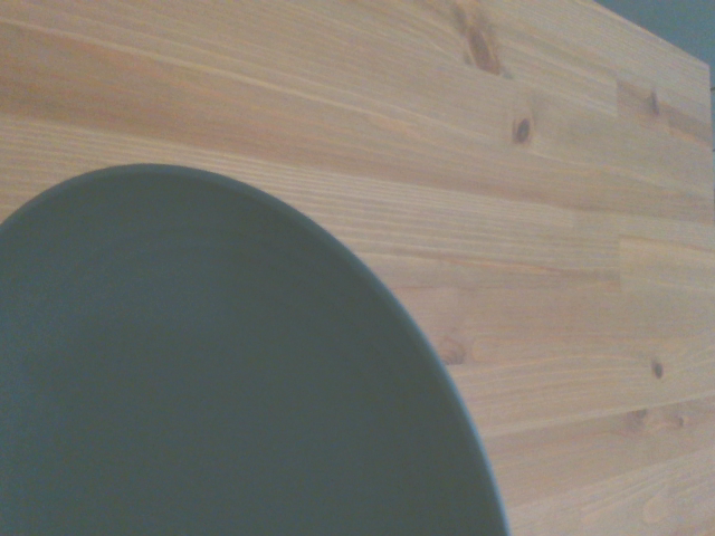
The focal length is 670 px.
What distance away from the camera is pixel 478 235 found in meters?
0.425

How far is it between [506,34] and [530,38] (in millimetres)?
26

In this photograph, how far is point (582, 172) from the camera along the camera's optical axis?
1.663 ft

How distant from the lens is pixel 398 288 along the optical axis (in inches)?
14.86

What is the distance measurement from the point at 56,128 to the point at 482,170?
25.8 centimetres

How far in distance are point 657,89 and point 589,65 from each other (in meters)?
0.109

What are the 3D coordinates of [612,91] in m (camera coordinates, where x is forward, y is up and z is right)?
(0.541, 0.147, 0.205)

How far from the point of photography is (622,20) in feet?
1.830

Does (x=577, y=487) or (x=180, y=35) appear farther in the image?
(x=577, y=487)

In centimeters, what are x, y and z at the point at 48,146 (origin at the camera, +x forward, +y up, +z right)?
(26.1, 5.0, -11.7)

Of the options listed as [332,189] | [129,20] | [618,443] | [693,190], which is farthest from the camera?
[693,190]

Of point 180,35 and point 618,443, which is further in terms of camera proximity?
point 618,443

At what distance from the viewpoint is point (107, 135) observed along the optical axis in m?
0.277

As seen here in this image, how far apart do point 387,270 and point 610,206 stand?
24.5cm

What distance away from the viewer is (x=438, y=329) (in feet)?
1.302

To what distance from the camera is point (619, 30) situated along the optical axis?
0.553 m

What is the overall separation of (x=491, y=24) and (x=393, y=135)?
0.125 m

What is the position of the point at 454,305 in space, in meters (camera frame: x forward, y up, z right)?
(0.407, -0.018, 0.060)

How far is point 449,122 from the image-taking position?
41.3 centimetres

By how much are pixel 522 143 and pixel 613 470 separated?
25.5 cm

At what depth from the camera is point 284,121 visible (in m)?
0.334

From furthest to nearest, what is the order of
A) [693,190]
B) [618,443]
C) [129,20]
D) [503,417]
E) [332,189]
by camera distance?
[693,190] > [618,443] > [503,417] > [332,189] > [129,20]
